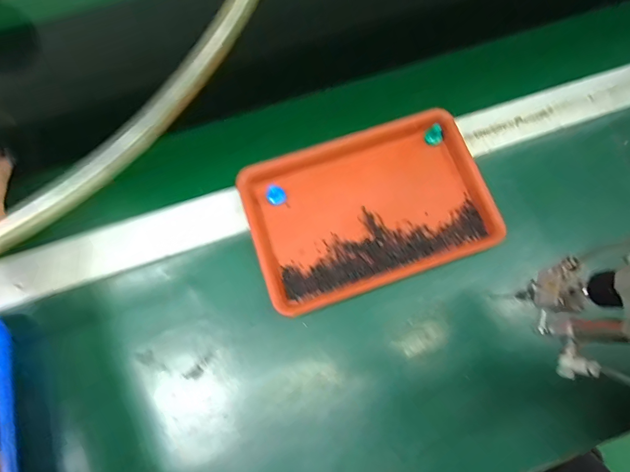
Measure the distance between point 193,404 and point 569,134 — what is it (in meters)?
0.471

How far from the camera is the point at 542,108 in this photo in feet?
1.358

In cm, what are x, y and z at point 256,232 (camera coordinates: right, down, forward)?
(-5.7, -0.4, 39.0)

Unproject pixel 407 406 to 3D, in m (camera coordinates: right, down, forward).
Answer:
(0.085, 0.157, 0.353)

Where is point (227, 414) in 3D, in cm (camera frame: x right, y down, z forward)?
(-7.7, 15.9, 35.5)

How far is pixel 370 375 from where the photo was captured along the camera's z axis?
14.20 inches

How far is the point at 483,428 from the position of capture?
0.340 metres

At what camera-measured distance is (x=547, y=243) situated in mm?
371

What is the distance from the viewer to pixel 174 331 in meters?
0.384

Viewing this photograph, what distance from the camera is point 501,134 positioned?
41.5 cm

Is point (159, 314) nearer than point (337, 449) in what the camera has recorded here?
No

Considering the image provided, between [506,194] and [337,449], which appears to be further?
[506,194]

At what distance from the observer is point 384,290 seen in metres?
0.373

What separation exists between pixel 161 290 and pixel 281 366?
14.1 cm

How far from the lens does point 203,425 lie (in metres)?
0.356

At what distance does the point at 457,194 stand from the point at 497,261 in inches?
3.13

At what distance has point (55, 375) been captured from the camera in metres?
0.385

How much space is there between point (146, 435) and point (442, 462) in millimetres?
268

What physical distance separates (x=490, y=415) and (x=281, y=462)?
0.191 m

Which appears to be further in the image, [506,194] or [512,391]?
[506,194]

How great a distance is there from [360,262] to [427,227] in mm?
78
